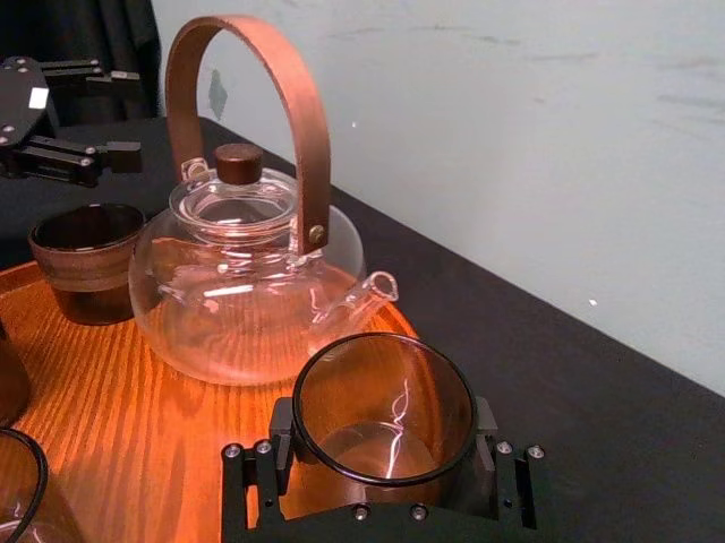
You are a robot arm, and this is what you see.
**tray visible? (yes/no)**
yes

